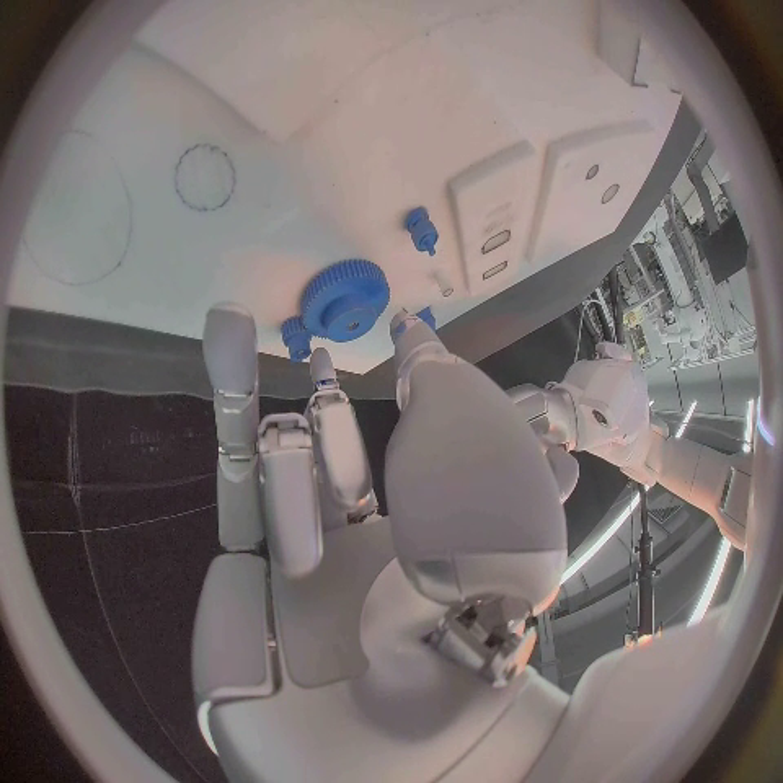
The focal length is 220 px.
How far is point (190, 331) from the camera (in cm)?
10.8
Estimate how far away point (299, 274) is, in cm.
11.7
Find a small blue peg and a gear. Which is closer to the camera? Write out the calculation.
Small blue peg: pixel (424, 229), depth ≈ 10.4 cm
Gear: pixel (343, 297), depth ≈ 13.0 cm
Compare the depths: 10.4 < 13.0
Closer: small blue peg
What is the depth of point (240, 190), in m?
0.062
